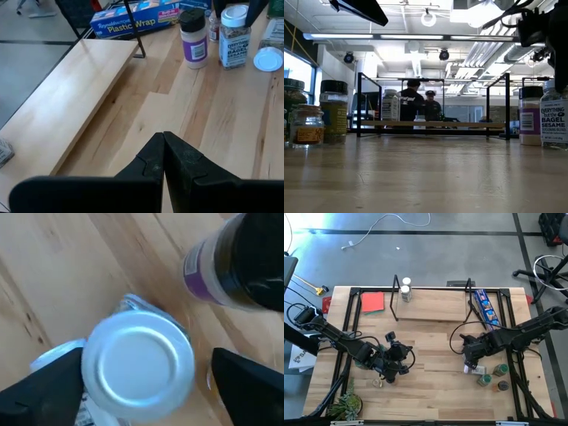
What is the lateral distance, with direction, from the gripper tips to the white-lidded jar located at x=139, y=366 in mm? left: 7
